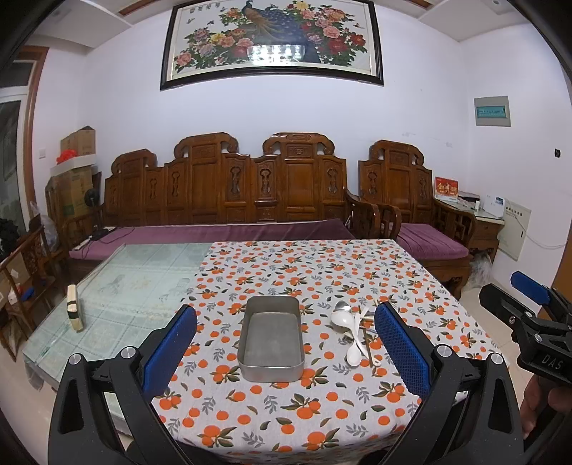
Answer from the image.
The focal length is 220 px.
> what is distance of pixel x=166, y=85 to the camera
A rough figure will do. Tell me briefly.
The estimated depth of pixel x=166, y=85 from the camera is 1.3 m.
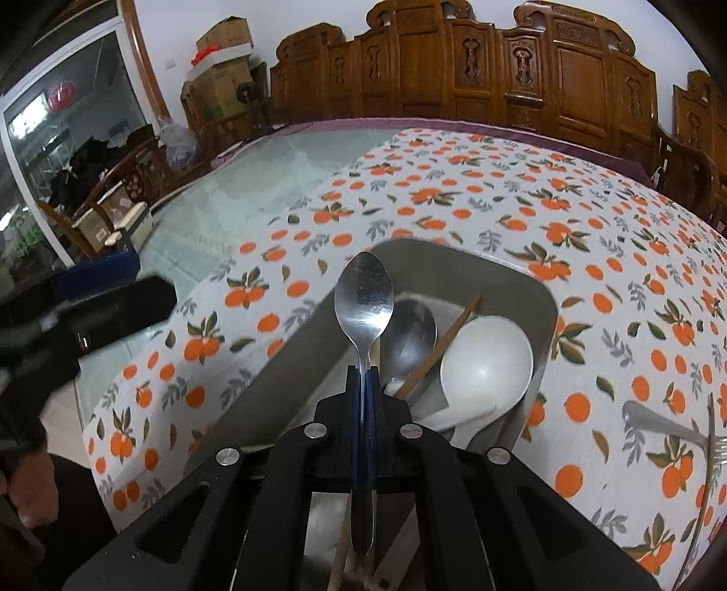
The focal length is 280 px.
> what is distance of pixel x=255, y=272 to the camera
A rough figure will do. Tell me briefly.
The estimated depth of pixel x=255, y=272 from the camera is 0.3 m.
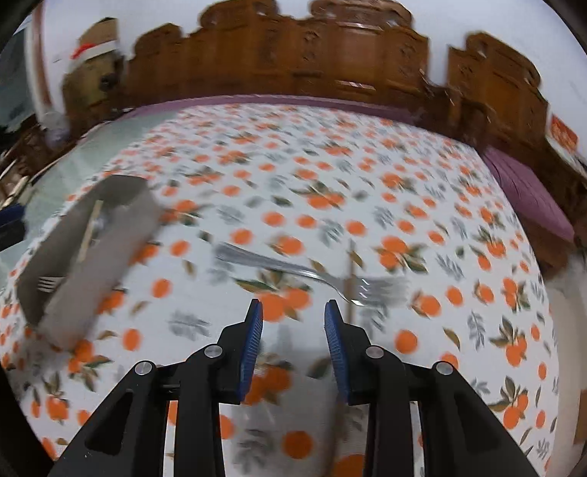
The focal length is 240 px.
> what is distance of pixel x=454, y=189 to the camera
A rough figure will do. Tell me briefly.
The estimated depth of pixel x=454, y=189 from the camera is 0.3 m.
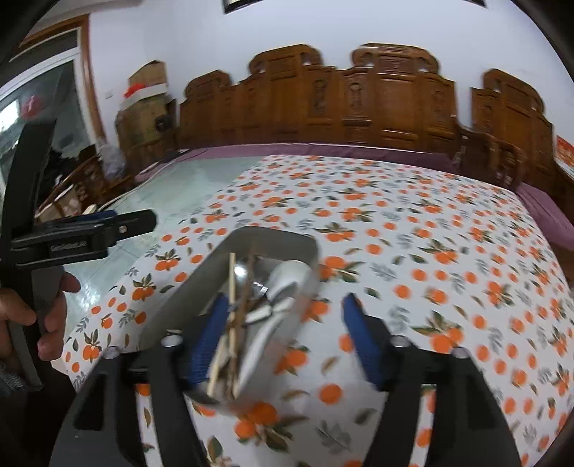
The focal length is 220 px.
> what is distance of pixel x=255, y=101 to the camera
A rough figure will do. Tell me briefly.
The estimated depth of pixel x=255, y=101 from the camera is 1.3 m.
